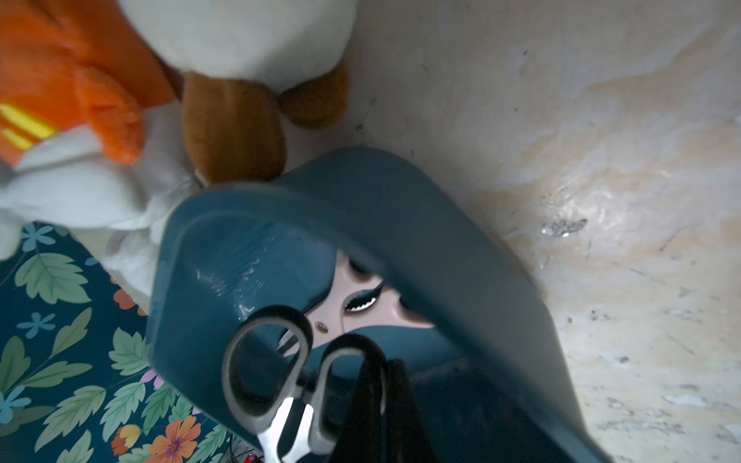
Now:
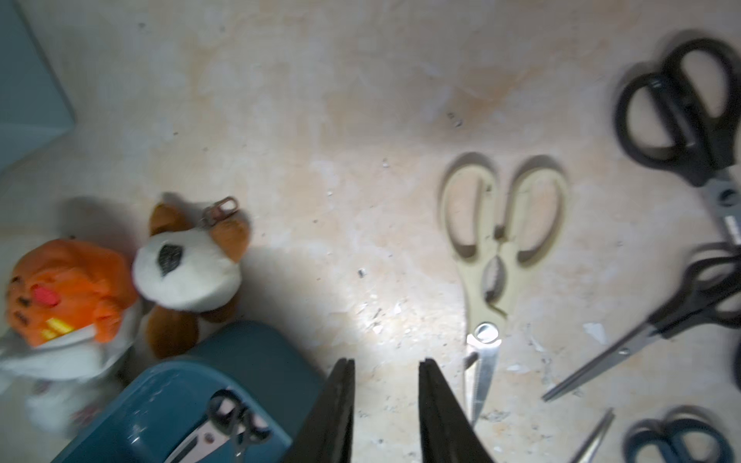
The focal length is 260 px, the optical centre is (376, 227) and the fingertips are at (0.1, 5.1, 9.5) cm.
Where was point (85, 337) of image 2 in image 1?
[85, 149]
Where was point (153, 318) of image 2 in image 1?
[193, 109]
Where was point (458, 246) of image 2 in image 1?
out of view
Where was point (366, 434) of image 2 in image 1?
[595, 346]
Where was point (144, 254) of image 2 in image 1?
out of view
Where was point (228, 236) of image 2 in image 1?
out of view
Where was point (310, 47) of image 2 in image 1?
out of view
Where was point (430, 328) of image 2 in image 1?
out of view
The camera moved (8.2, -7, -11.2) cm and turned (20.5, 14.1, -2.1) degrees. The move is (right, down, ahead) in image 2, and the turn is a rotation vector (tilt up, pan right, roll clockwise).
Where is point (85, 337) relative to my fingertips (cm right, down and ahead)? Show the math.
In image 1: (85, 149)
Lens distortion: small
Corrected for the turn = (85, 149) rotated by (-20.5, -14.1, 2.1) degrees = (-84, 218)
Parallax in x = -84 − 85 = -169 px
Pixels from centre = -84 − 376 = -460 px
Depth = (focal length × move right − pixels from centre × move ahead) / parallax = (260 × 8.2 − (-460) × (-11.2)) / (-169) = (2132 − 5152) / (-169) = -3020 / (-169) = 17.9 cm
Right of the camera ≈ -20.1 cm
Down from the camera ≈ 7.0 cm
From the fingertips = (right, down, depth) − fingertips = (-20.1, 7.0, 17.9) − (0.1, 5.1, 9.5) = (-20.2, 1.9, 8.4) cm
Between the fingers? no
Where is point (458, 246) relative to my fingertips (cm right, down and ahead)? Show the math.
In image 1: out of view, so can't triangulate
Estimated depth ≈ 18.8 cm
Right of the camera = (x − centre x) × depth / focal length = (458 − 376) × 18.8 / 260 = 5.9 cm
Down from the camera = (y − centre y) × depth / focal length = (246 − 227) × 18.8 / 260 = 1.4 cm
From the fingertips = (right, down, depth) − fingertips = (5.9, 1.4, 18.8) − (0.1, 5.1, 9.5) = (5.8, -3.7, 9.3) cm
Between the fingers? no
